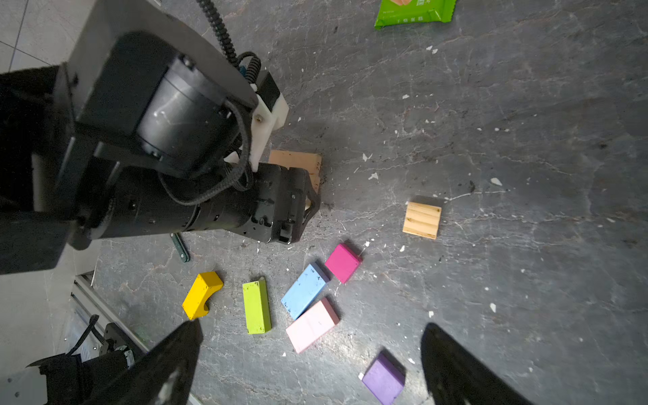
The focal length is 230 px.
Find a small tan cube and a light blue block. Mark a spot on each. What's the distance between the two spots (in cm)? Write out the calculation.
Small tan cube: at (422, 215), depth ≈ 21.9 cm
Light blue block: at (311, 281), depth ≈ 26.3 cm
Difference in the image plane ≈ 13.1 cm
Depth difference = 26.3 - 21.9 = 4.4 cm
Total distance = sqrt(difference in the image plane^2 + depth difference^2) = sqrt(13.1^2 + 4.4^2) = 13.8 cm
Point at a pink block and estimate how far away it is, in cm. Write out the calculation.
Pixel: (318, 319)
Edge pixels: (291, 341), (332, 308)
Apparent size = sqrt((332 - 291)^2 + (341 - 308)^2) = 53 px
Real size ≈ 6.3 cm
Distance from the camera = focal length * real size / apparent size = 230 * 6.3 / 53 = 27.3 cm
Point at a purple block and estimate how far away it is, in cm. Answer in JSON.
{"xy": [383, 378], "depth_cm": 21.6}
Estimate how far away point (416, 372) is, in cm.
21.7
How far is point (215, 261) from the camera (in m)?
0.359
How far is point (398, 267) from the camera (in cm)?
23.6
